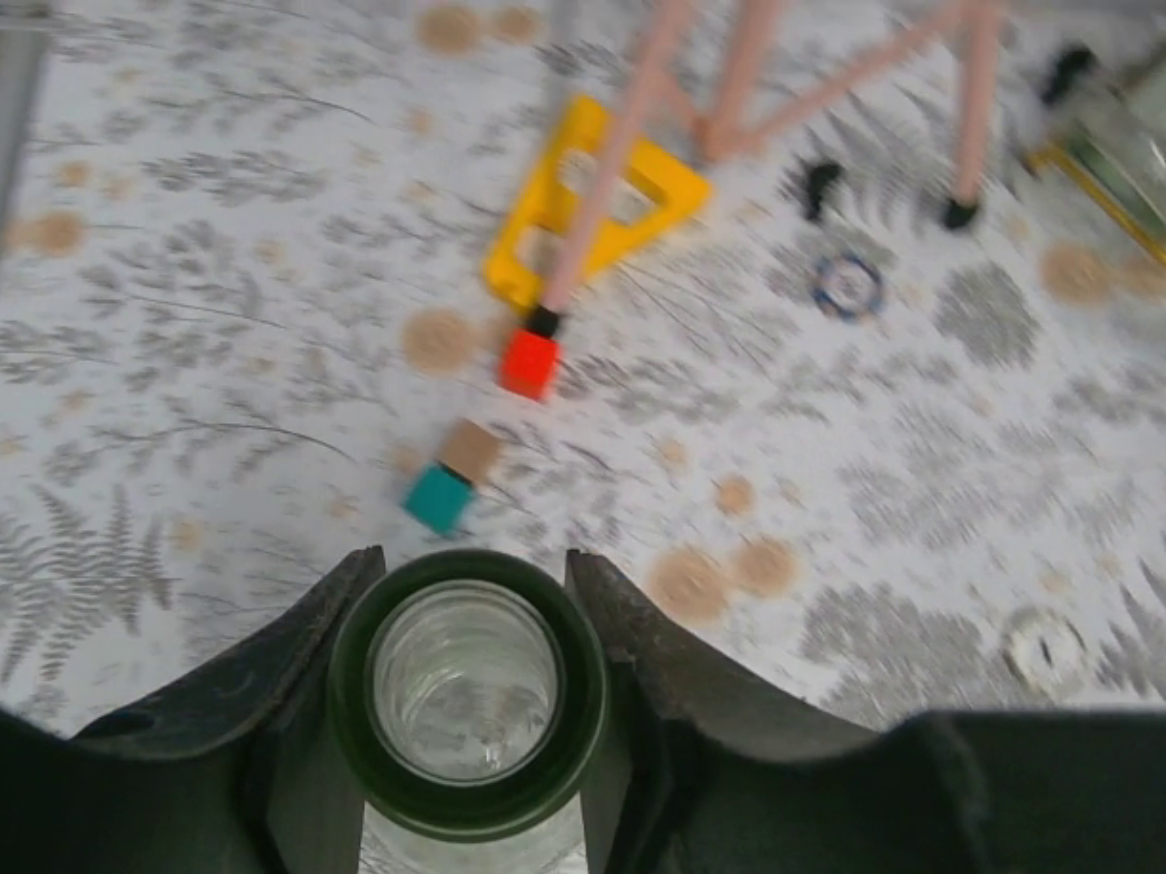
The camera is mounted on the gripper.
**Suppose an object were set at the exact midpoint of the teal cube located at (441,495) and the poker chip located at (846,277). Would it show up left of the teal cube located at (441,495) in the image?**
no

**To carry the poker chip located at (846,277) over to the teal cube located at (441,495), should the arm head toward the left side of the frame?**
yes

